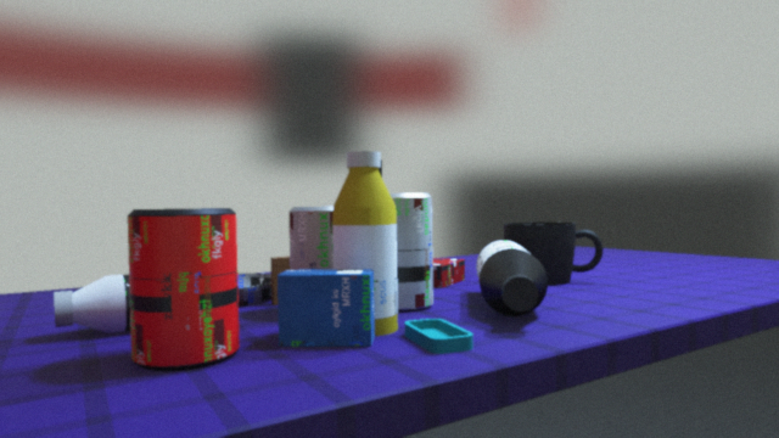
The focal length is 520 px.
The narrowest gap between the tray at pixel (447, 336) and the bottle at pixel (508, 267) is 52 mm.
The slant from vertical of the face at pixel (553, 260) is 7°.
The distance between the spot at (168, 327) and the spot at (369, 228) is 170 mm.
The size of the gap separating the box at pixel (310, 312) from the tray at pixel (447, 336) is 26 mm.
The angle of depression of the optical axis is 1°.
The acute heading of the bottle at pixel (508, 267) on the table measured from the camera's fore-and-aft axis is 8°.
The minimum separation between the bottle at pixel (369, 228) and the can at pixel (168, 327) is 86 mm.
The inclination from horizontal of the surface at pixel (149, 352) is 90°.
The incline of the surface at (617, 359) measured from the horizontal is 90°.
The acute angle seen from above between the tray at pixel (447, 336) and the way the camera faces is 20°.
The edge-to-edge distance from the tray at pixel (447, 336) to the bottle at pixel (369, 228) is 13 mm.
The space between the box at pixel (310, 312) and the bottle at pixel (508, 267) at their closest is 111 mm.
